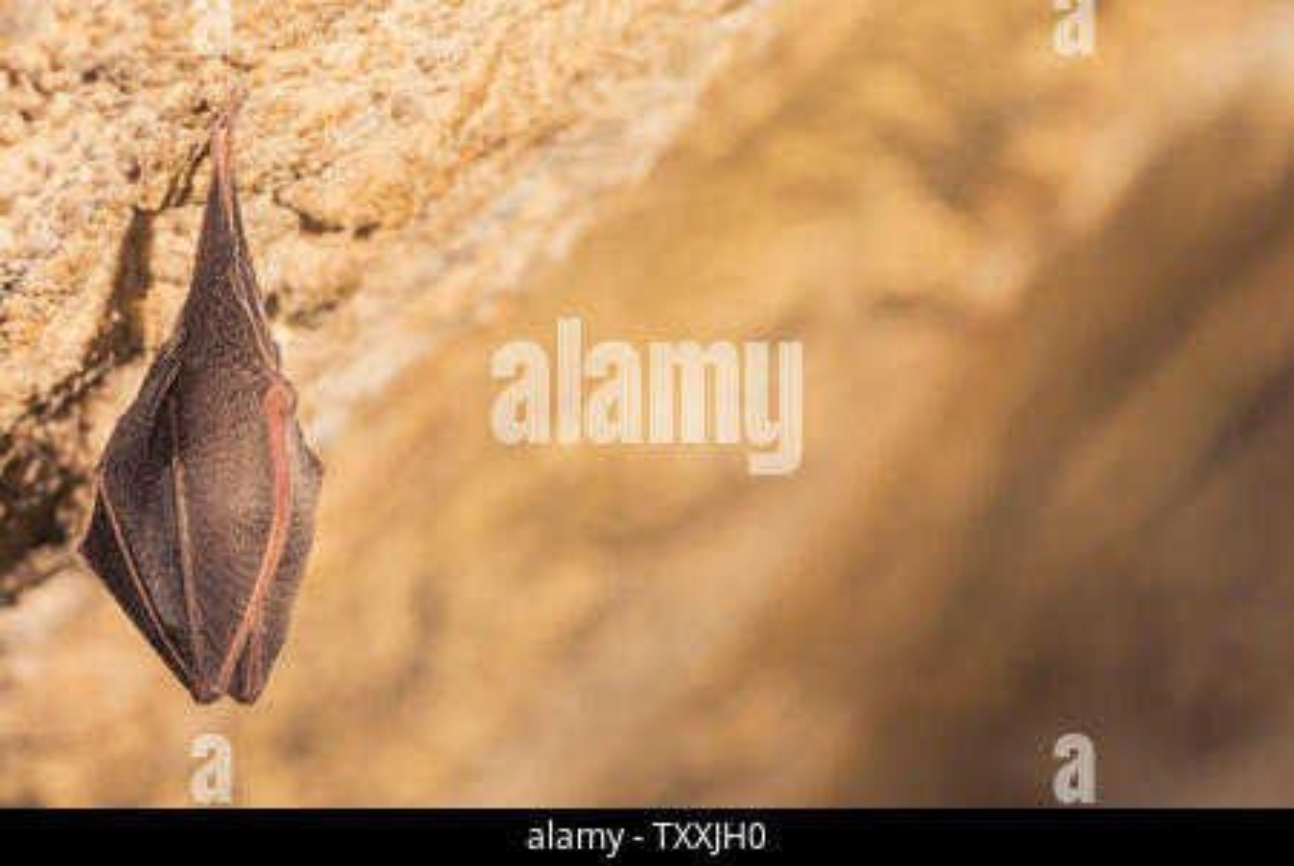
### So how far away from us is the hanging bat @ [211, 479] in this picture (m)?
0.166 metres

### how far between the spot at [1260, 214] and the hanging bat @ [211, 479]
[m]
0.164 metres

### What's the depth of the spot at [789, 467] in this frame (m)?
0.239 metres

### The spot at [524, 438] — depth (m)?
0.230 metres

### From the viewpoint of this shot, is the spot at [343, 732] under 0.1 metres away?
no

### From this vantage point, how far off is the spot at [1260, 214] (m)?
0.221 metres

